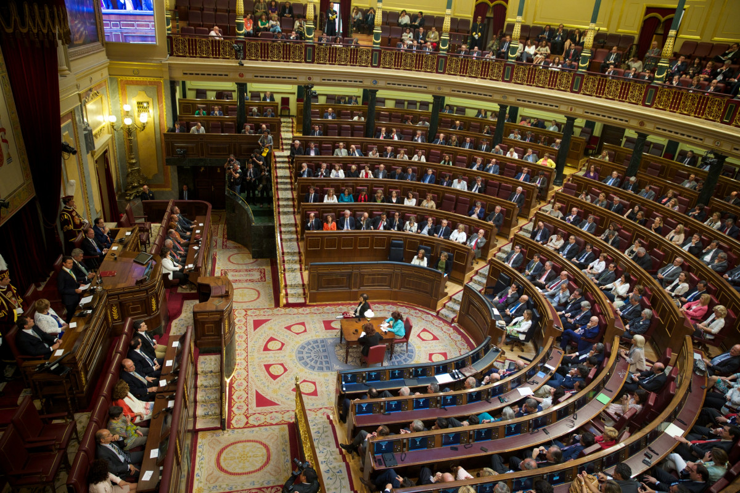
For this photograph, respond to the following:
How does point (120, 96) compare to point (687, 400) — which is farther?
point (120, 96)

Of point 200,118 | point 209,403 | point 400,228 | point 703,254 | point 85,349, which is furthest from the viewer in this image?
point 200,118

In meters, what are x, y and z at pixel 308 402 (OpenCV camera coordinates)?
(-1.04, 2.62, 8.50)

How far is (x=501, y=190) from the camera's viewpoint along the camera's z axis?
1388 centimetres

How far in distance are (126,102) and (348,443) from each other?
38.5 ft

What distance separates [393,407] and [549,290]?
4.88m

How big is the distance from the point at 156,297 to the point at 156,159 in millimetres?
8187

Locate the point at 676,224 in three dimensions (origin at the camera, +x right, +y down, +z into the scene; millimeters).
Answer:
(7017, -501, 11578)

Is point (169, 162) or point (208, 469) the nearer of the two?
point (208, 469)

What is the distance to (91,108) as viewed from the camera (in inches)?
460

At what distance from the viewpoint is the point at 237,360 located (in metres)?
9.41

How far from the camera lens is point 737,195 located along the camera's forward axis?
1249 centimetres

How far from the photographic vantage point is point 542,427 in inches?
263

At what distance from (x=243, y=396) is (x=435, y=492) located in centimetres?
424

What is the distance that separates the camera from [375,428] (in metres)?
7.00

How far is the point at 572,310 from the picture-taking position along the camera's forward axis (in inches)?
381

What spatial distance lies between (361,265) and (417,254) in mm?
1382

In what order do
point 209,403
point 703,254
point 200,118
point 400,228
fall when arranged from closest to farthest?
point 209,403 → point 703,254 → point 400,228 → point 200,118

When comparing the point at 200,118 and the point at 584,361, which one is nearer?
the point at 584,361

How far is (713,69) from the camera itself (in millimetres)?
14148

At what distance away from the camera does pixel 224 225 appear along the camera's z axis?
15.0 meters

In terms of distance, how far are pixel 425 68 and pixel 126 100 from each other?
8.87m

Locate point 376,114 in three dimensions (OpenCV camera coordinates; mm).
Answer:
(233, -4747, 18250)
